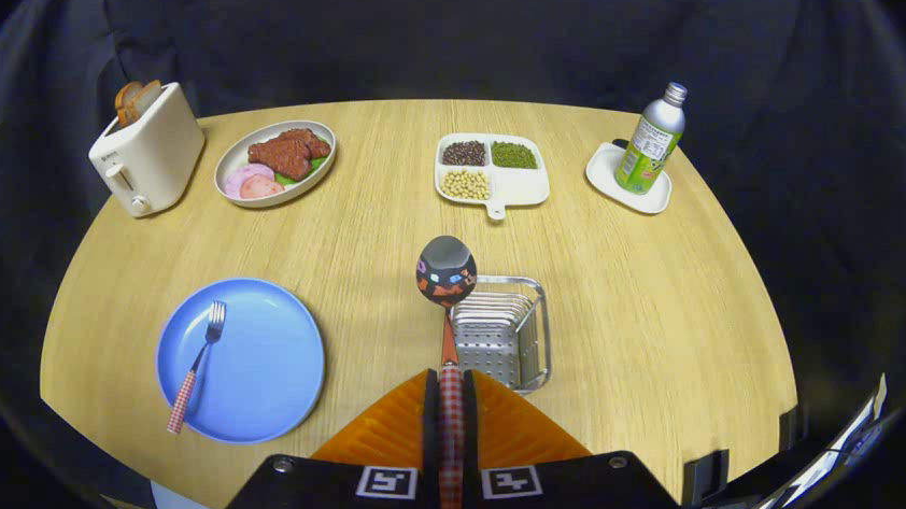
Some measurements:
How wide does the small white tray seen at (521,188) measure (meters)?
The small white tray seen at (521,188): about 0.148 m.
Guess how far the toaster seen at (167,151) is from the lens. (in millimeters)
Roughly 389 mm.
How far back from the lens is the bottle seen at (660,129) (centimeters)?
It's 34.2 cm away.
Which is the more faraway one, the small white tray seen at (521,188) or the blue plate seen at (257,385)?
The small white tray is further.
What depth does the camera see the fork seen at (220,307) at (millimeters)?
I'd say 317 mm.
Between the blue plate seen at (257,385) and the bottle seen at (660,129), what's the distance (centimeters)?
I get 52.9 cm.
